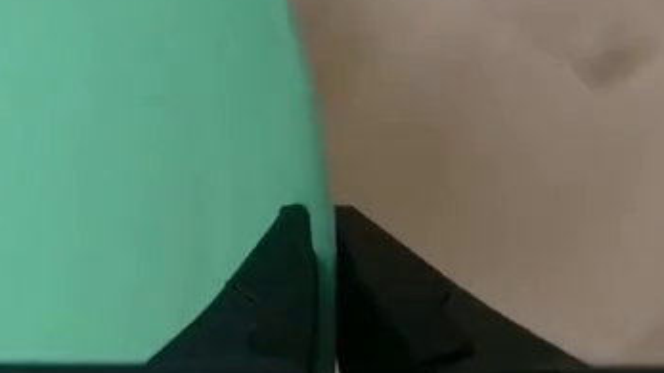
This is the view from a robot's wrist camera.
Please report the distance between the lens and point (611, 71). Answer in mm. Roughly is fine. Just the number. 164
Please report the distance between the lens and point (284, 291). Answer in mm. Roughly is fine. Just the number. 74
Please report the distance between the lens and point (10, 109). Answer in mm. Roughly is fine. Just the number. 143
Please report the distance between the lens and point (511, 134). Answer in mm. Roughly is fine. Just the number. 171
